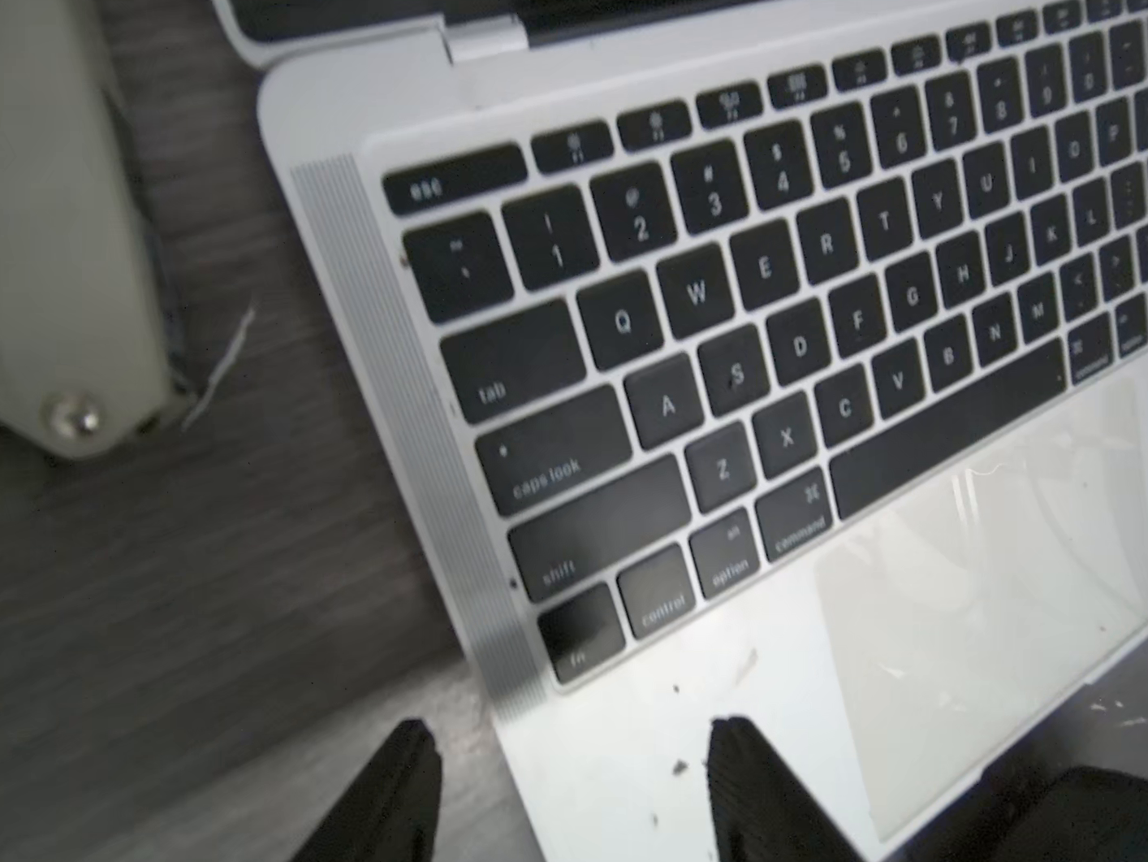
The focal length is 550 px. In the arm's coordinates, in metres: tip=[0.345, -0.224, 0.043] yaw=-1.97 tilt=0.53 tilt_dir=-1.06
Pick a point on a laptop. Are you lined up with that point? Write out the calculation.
Laptop: pixel (613, 820)
Where the gripper would land: (532, 696)
Offset right in the picture ≈ 0.020 m
Offset up in the picture ≈ -0.032 m
Picture right, in the arm's axes = (cos(yaw), sin(yaw)) = (cos(-1.97), sin(-1.97)) = (-0.389, -0.921)
Picture up, in the arm's axes = (-sin(yaw), cos(yaw)) = (0.921, -0.389)
Move = offset right × picture right + offset up × picture up = 0.020 × (-0.389, -0.921) + (-0.032) × (0.921, -0.389) = (-0.037, -0.006) m
New position = tip + move = (0.345, -0.224) + (-0.037, -0.006) = (0.308, -0.230) m
Distance to move = √((-0.037)² + (-0.006)²) = 0.037 m
Lined up (within 0.02 m)? 0.037 ≥ 0.02, so no
